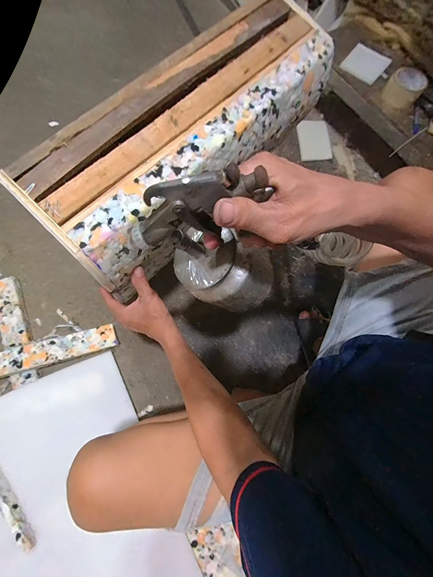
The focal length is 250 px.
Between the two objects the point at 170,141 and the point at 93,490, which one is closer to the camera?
the point at 93,490

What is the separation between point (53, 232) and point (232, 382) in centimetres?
56.1

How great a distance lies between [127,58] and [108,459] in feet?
4.418

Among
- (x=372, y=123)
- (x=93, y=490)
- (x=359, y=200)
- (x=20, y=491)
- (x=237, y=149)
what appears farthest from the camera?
(x=372, y=123)

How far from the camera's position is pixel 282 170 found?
20.4cm

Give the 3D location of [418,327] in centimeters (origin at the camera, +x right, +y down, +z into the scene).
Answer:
(34.3, 7.2, 45.4)

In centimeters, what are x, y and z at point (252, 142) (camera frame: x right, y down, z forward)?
(5.3, -22.0, 41.6)

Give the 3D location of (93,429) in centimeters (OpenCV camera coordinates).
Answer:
(-29.2, 33.8, 54.7)

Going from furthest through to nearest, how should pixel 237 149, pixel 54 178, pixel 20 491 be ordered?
1. pixel 20 491
2. pixel 237 149
3. pixel 54 178

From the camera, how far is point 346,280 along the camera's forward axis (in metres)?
0.525

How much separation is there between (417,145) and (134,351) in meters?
0.985

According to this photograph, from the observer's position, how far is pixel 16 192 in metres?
0.289

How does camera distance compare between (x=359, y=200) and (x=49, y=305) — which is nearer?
(x=359, y=200)

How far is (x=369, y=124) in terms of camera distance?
0.864 metres

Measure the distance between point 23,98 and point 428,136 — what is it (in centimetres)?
137.9

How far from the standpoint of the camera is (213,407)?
330 mm

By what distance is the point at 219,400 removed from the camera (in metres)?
0.340

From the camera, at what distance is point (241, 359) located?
0.704 metres

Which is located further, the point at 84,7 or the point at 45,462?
the point at 84,7

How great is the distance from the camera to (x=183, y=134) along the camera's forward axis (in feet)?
1.160

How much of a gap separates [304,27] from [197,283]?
45.9 centimetres

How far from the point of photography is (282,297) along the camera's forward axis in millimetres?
780

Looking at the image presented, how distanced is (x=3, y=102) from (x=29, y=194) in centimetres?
105.1
